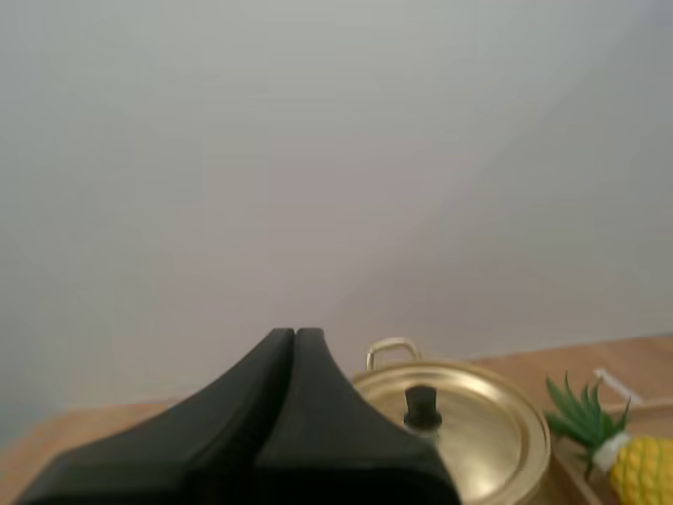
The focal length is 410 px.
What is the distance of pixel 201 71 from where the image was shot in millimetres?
417

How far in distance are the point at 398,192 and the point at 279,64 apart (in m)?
0.184

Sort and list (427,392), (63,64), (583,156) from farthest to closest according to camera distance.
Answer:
1. (583,156)
2. (63,64)
3. (427,392)

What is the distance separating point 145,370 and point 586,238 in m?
0.565

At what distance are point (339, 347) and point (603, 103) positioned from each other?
412 mm

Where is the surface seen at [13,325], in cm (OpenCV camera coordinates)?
(-39.3, 8.8, 48.1)

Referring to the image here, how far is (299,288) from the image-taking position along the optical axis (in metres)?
0.489

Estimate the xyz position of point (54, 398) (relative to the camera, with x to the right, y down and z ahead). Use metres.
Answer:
(-0.364, 0.185, 0.509)

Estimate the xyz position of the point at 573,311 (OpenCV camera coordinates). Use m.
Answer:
(0.291, 0.077, 0.515)

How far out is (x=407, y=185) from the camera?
1.514 feet

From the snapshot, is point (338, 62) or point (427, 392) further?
point (338, 62)

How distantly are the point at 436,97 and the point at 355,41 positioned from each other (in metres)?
0.102

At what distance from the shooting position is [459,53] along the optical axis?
1.391 feet

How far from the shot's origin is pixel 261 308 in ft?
1.618

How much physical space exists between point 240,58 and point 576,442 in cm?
46.0

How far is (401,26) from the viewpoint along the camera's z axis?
41.4 cm

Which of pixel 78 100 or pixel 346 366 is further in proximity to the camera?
pixel 346 366

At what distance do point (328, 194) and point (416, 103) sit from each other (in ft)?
0.445

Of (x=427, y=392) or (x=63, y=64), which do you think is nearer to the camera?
(x=427, y=392)

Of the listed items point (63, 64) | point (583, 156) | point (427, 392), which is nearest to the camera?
point (427, 392)

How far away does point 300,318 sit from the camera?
0.498m

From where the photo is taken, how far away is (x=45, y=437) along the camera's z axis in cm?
46.0

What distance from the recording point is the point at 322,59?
420 millimetres
